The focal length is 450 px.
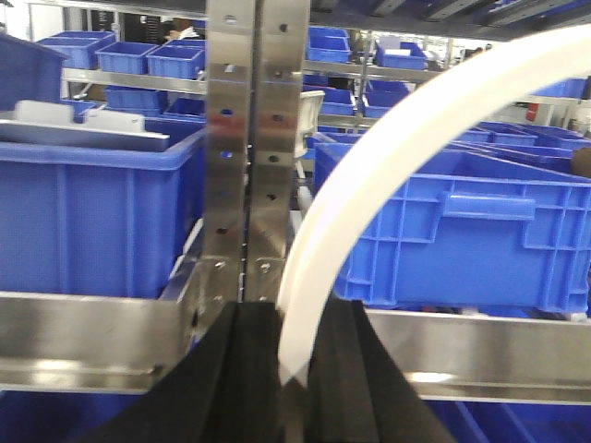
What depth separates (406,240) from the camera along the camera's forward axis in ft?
1.739

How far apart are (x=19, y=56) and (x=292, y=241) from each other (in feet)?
1.849

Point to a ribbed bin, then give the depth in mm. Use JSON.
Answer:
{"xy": [462, 232], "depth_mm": 532}

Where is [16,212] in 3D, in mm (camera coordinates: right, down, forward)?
(-261, 11, 442)

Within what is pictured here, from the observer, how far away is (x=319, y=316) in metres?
0.094

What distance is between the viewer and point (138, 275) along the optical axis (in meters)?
0.471

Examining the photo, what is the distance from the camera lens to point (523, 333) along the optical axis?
49.8 centimetres

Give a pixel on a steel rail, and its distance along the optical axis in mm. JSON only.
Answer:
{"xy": [93, 342], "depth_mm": 452}

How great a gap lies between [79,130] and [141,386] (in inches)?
10.56

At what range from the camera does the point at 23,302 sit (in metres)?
0.427

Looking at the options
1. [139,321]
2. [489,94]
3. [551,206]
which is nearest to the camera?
[489,94]

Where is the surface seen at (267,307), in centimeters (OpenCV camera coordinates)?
(-0.4, 2.5, 10.8)

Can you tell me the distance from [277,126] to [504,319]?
12.80 inches

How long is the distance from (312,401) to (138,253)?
417 mm

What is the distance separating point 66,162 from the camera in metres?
0.423

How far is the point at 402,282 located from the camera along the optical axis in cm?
54.7

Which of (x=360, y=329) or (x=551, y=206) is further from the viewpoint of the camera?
(x=551, y=206)

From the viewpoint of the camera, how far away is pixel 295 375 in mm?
92

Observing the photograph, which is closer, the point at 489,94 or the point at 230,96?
the point at 489,94
